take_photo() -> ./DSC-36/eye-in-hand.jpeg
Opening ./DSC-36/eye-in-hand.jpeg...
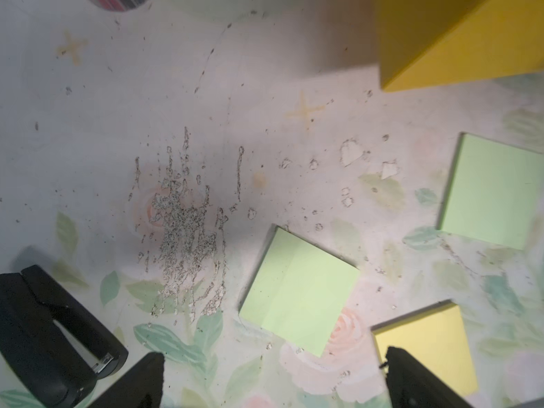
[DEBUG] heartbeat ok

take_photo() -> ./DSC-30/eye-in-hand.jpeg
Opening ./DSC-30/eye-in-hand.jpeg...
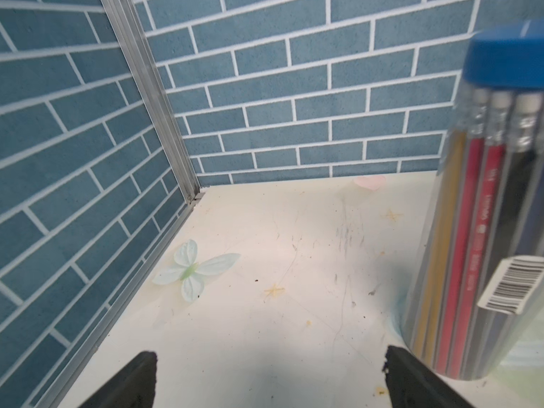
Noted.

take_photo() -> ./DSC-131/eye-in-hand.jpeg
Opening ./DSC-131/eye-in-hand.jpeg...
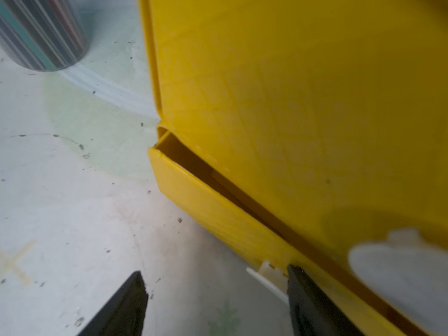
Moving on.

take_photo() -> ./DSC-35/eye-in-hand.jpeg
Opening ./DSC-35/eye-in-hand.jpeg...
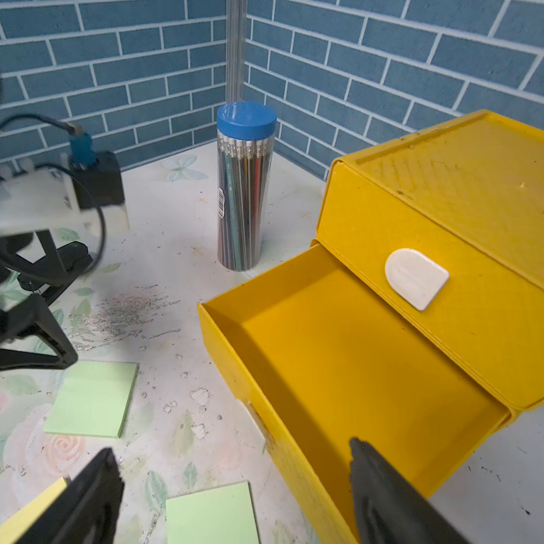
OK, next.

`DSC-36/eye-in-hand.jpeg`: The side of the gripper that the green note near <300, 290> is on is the right.
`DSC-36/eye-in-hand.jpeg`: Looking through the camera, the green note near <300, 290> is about 19.6 cm away.
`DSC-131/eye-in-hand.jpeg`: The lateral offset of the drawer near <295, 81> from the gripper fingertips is 1.6 cm to the right.
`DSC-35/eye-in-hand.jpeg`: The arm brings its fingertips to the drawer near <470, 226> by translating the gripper 14.7 cm to the right, 3.1 cm up and 12.6 cm forward.
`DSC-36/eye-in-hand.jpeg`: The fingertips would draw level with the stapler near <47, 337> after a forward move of 5.1 cm.
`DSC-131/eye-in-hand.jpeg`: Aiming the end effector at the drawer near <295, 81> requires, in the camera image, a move up.
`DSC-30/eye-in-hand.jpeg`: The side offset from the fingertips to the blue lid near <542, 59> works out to 8.6 cm to the right.
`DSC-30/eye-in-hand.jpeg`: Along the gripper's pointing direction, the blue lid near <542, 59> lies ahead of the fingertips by 2.7 cm.
